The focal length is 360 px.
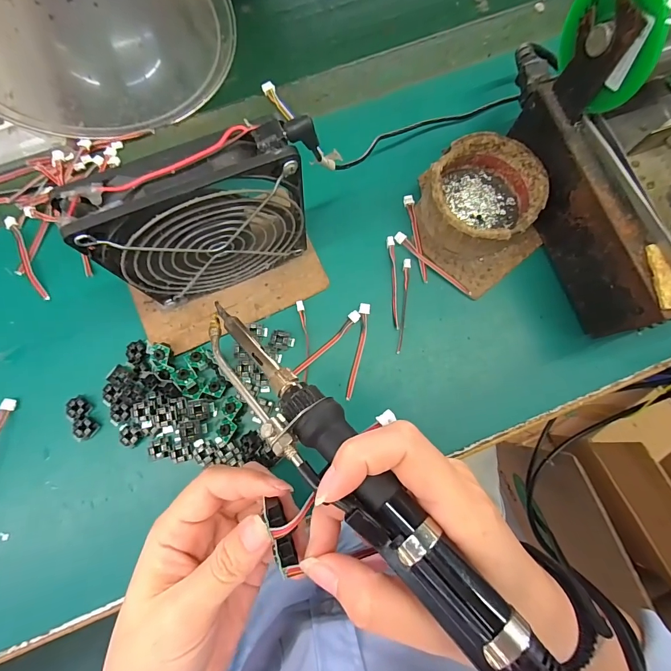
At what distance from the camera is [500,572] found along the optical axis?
0.429 ft

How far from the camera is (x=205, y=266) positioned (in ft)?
0.790

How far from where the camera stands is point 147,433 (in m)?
0.264

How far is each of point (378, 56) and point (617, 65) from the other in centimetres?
20.6

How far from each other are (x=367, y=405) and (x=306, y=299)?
0.096 metres

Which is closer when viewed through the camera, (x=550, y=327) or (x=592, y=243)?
(x=592, y=243)

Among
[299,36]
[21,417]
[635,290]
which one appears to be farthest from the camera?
[299,36]

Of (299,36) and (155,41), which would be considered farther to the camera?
(299,36)

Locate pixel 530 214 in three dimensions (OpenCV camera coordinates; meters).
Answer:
(0.142, -0.088, 0.264)

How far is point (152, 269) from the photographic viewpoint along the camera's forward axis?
0.709 feet

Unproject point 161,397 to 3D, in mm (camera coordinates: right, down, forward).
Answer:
(-129, 46, 268)

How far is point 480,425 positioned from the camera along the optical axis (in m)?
0.274

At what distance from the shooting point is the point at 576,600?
0.170 metres

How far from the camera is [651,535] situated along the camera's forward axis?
63.7 cm

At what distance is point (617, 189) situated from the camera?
236mm

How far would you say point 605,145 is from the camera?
237 millimetres

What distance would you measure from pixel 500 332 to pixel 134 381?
284 millimetres

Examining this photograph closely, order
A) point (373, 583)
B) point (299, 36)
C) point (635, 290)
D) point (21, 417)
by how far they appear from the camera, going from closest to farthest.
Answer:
point (373, 583)
point (635, 290)
point (21, 417)
point (299, 36)

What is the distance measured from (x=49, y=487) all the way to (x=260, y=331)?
0.189m

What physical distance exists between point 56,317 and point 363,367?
0.248 metres

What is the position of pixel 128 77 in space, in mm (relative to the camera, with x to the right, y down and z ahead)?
(-166, -206, 290)

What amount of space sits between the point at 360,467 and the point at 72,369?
0.266 m

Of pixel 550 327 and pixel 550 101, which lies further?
pixel 550 327
